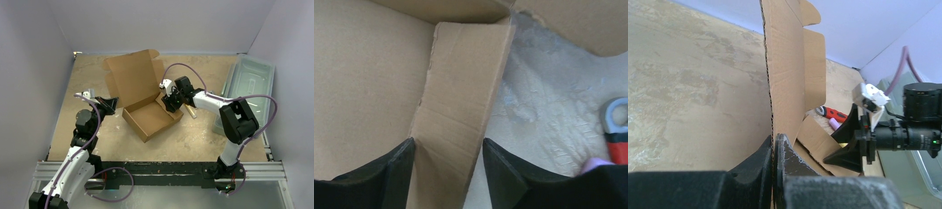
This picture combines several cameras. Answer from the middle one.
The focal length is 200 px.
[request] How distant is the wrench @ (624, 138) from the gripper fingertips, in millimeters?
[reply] 147 mm
